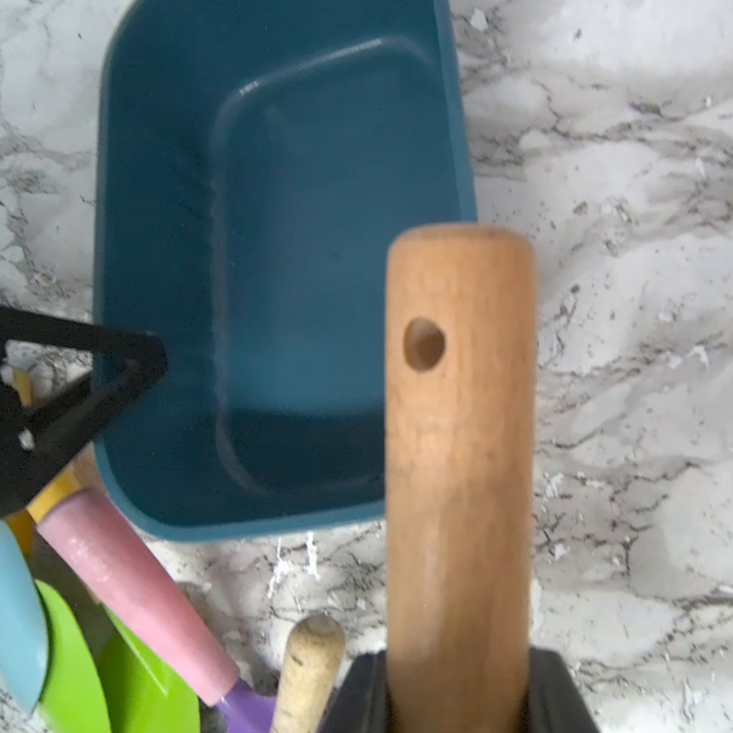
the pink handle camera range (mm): 211
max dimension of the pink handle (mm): 99
